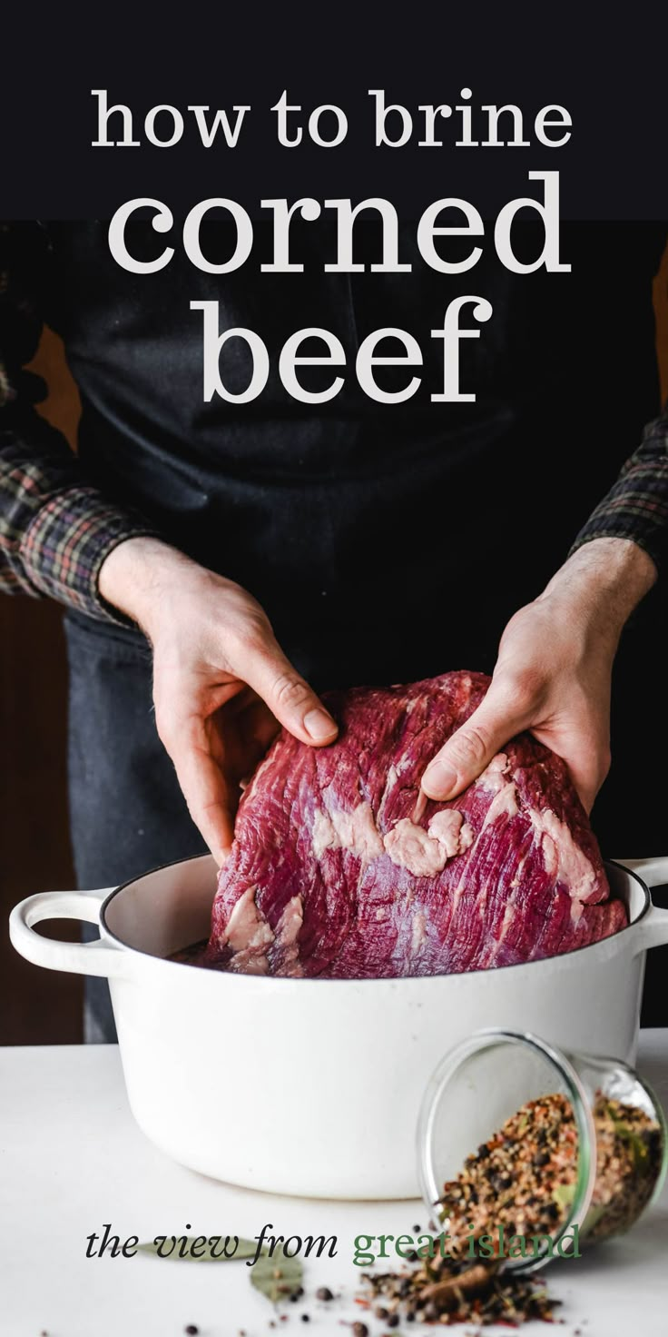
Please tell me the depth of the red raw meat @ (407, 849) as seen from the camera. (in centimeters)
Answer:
Its depth is about 121.7 centimeters.
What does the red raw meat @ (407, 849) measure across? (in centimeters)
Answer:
I'd say 21.0 centimeters.
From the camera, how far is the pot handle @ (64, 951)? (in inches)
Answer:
Roughly 44.1 inches from the viewpoint.
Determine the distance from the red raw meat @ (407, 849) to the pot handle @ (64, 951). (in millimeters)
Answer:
It comes to 209 millimeters.
